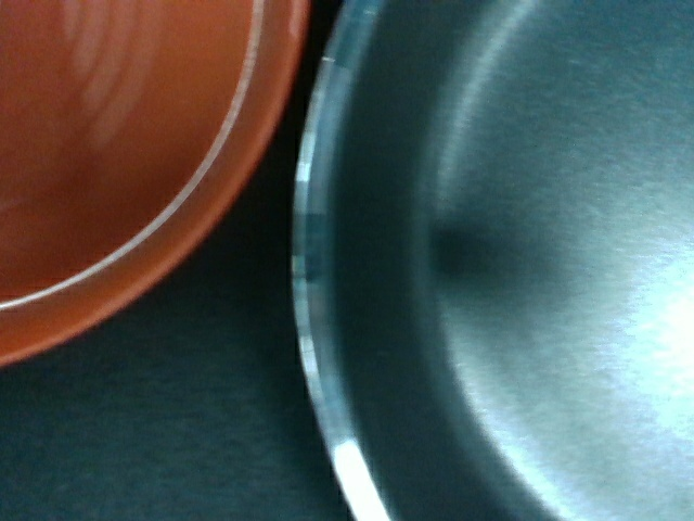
In camera coordinates, point (269,355) has a depth of 165 mm.
Point (621,452) is at a depth of 162 mm.
The image puts point (148,153) at a depth of 162 mm.
The camera depth at point (79,169) is 163 mm.
From the lens, point (271,391) is about 165 mm away.
The image puts point (555,70) at a depth of 162 mm.
The segment joining point (271,391) and point (148,153) has a length of 66 mm.
